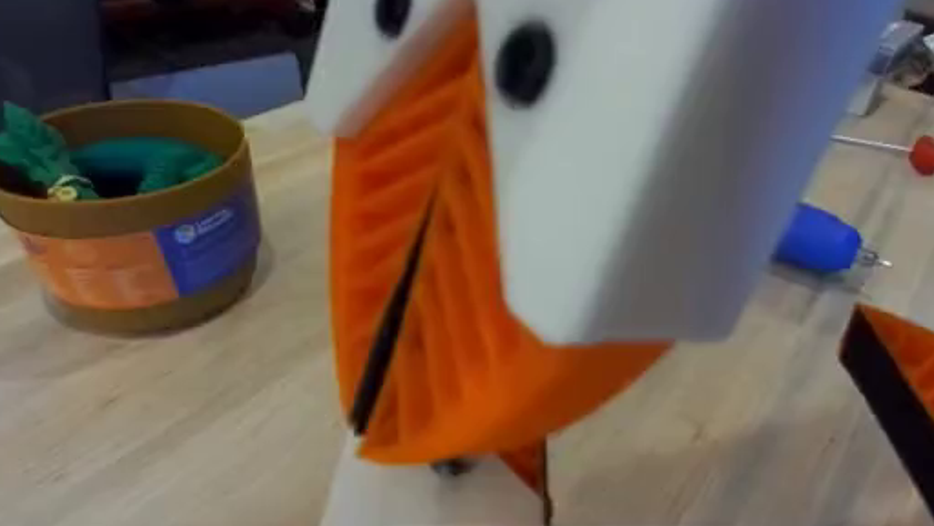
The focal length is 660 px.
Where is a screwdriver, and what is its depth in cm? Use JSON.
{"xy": [821, 245], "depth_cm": 48.4}
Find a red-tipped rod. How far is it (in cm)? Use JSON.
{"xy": [922, 152], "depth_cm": 65.9}
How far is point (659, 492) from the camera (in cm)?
34.1
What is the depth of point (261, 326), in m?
0.42
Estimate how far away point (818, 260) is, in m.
0.49
